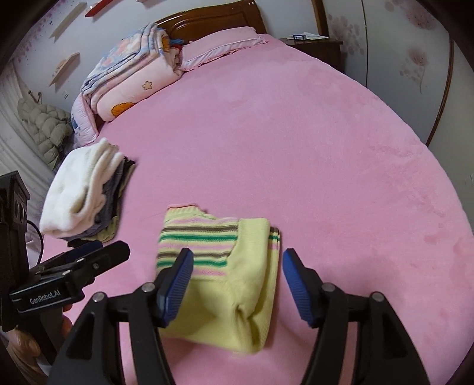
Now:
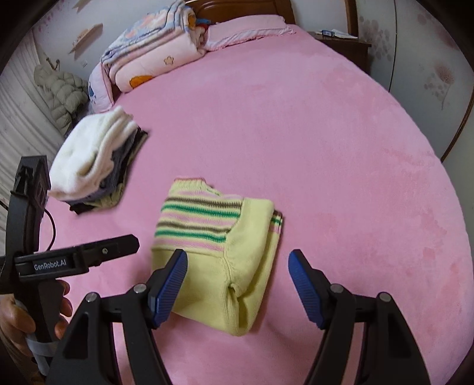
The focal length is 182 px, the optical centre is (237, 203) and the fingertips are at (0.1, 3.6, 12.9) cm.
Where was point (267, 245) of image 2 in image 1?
[268, 263]
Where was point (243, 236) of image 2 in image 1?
[244, 257]
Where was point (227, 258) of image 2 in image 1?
[231, 281]
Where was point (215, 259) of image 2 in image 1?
[219, 284]
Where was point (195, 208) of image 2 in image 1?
[192, 235]
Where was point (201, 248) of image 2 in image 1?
[204, 275]
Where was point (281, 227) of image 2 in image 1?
[279, 242]
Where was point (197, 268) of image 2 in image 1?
[202, 295]
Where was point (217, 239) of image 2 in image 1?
[219, 263]
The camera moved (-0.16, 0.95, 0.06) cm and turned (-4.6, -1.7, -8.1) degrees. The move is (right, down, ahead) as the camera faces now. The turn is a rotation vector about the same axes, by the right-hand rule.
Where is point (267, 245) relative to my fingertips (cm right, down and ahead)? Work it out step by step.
In image 1: (268, 263)
Lens distortion: small
Without the rotation = (268, 263) rotated by (4.6, 1.7, 8.1) degrees = (265, 252)
Parallax in y = 252 - 245 = 7 px, too small to triangulate
Depth ≈ 21.7 cm
Right of the camera = (x - centre x) × depth / focal length = (267 - 237) × 21.7 / 182 = 3.6 cm
Down from the camera = (y - centre y) × depth / focal length = (245 - 203) × 21.7 / 182 = 5.0 cm
Offset = (right, down, depth) - fingertips = (3.6, 5.0, 21.7) - (0.1, 3.6, 12.9) = (3.5, 1.4, 8.8) cm
Between the fingers? no
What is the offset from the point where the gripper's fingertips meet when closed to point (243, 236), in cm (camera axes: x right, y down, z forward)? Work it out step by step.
In image 1: (244, 257)
Lens distortion: small
Without the rotation = (244, 257) rotated by (4.6, 1.7, 8.1) degrees = (243, 242)
Parallax in y = 242 - 236 = 6 px, too small to triangulate
Depth ≈ 21.2 cm
Right of the camera = (x - centre x) × depth / focal length = (243 - 237) × 21.2 / 182 = 0.7 cm
Down from the camera = (y - centre y) × depth / focal length = (236 - 203) × 21.2 / 182 = 3.8 cm
Offset = (right, down, depth) - fingertips = (0.7, 3.8, 21.2) - (0.1, 3.6, 12.9) = (0.6, 0.2, 8.3) cm
Between the fingers? no
